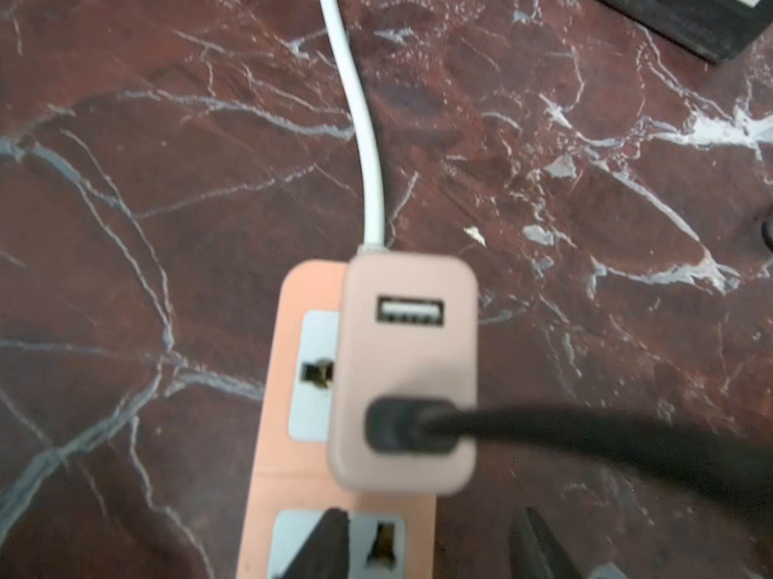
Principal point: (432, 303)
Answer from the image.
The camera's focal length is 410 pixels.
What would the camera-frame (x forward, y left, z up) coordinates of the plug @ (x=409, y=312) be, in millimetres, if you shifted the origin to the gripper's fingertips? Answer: (-21, 4, 48)
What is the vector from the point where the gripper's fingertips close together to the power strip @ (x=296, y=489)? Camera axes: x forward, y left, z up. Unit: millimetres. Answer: (11, 35, 4)
